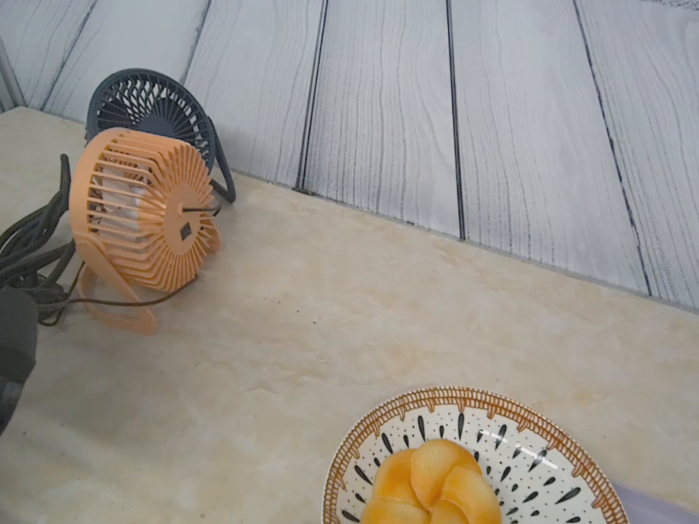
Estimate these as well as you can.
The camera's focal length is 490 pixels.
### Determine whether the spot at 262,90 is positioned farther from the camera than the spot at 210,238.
Yes.

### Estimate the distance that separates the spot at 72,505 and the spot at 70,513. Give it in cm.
0.6

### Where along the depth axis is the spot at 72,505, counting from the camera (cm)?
32.2

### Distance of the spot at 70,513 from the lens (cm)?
31.7

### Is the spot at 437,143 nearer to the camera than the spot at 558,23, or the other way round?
spot at 558,23

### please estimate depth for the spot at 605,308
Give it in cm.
50.1

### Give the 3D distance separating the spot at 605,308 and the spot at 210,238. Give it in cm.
41.4

